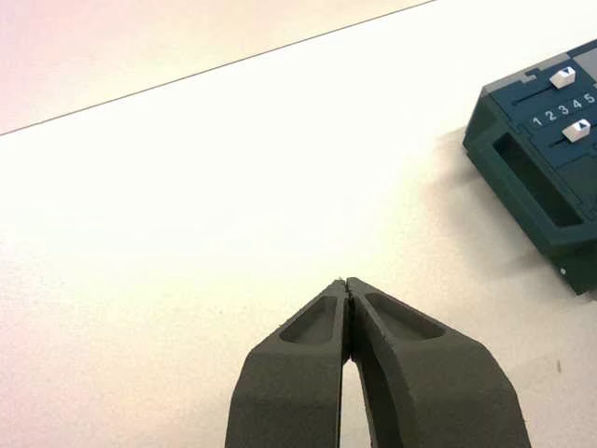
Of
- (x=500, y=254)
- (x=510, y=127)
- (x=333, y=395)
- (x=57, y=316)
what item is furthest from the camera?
(x=57, y=316)

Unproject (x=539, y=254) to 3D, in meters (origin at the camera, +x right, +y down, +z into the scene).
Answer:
(0.249, 0.031, 0.402)

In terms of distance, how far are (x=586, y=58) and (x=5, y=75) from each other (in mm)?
651

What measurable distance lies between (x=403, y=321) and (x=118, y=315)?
406mm

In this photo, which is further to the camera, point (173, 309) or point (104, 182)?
point (104, 182)

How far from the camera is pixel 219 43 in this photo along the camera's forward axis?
0.540m

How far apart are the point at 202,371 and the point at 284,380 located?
356 millimetres

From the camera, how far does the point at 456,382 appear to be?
0.071 metres

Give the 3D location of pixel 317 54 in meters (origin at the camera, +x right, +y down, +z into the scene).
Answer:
(0.027, -0.235, 0.558)

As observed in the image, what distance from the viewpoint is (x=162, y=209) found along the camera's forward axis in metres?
0.482

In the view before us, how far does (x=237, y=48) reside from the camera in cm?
55.4

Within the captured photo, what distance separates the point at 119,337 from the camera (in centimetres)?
42.4

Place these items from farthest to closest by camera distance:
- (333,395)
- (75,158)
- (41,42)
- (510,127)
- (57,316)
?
(75,158) → (41,42) → (57,316) → (510,127) → (333,395)

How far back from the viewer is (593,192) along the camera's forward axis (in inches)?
13.12

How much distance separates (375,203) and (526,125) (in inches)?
6.60

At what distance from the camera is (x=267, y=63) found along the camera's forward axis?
1.842 ft

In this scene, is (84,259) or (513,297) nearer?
(513,297)

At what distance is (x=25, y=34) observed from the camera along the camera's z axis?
46.4 cm

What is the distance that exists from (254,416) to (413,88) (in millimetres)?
514

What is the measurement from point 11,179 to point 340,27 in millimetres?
483

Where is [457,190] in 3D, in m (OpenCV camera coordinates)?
(0.179, -0.037, 0.445)

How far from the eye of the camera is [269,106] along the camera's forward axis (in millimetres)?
529

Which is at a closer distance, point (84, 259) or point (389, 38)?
point (84, 259)
